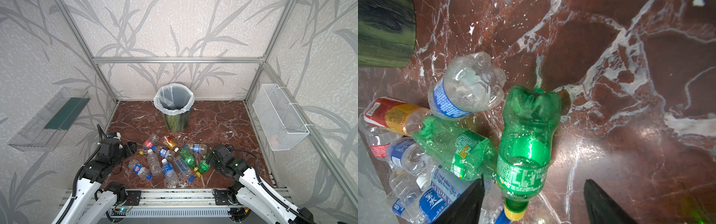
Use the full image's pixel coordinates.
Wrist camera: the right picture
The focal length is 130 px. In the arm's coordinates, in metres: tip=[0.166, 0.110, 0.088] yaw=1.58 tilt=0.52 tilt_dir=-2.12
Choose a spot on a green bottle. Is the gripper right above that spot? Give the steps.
Green bottle: at (524, 147)
Going straight down, the gripper lands at: (547, 158)
Gap right in the picture ≈ -0.020 m
Gap up in the picture ≈ 0.013 m
Picture right, in the arm's axes = (cos(yaw), sin(yaw)) = (cos(1.58), sin(1.58)) = (-0.009, 1.000)
Picture up, in the arm's axes = (-sin(yaw), cos(yaw)) = (-1.000, -0.009)
Move = gap right × picture right + gap up × picture up = -0.020 × (-0.009, 1.000) + 0.013 × (-1.000, -0.009) = (-0.013, -0.020) m
Target = tip + move = (0.166, 0.110) + (-0.013, -0.020) = (0.153, 0.090) m
Length of the move = √((-0.013)² + (-0.020)²) = 0.024 m
Lined up (within 0.02 m)? 0.024 ≥ 0.02, so no
